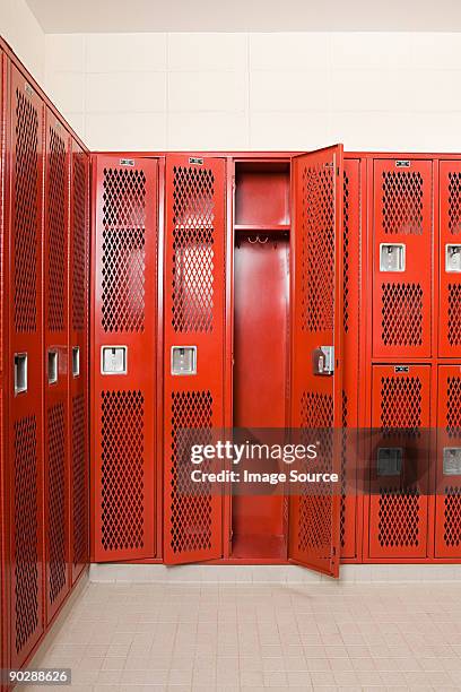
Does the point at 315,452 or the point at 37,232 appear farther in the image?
the point at 315,452

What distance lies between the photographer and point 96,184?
3.37 m

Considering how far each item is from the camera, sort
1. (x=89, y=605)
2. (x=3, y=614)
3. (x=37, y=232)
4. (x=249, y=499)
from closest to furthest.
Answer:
(x=3, y=614), (x=37, y=232), (x=89, y=605), (x=249, y=499)

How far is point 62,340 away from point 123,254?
0.76 meters

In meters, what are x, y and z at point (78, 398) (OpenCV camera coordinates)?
(-0.80, 0.28, 3.22)

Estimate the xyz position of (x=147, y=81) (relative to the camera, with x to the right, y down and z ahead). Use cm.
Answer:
(-50, -159, 368)

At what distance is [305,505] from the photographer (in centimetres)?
346

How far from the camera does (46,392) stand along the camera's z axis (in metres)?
2.61

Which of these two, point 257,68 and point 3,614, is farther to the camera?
point 257,68

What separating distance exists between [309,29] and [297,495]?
9.07ft

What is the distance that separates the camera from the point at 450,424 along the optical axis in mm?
3535

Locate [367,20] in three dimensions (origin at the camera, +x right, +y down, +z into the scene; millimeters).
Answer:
(803, -1901, 3576)

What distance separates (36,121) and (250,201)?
64.7 inches

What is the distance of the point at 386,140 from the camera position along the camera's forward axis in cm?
370

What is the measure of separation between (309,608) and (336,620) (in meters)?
0.18

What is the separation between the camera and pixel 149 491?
11.3 feet

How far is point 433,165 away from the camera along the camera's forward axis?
3.48 meters

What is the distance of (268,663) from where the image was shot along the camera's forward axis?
104 inches

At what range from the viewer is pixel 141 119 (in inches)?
145

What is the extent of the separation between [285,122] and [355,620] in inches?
110

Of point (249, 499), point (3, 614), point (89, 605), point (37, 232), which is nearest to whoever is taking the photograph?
point (3, 614)

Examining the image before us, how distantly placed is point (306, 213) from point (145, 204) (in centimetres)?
91

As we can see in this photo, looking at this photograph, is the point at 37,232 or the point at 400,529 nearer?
the point at 37,232
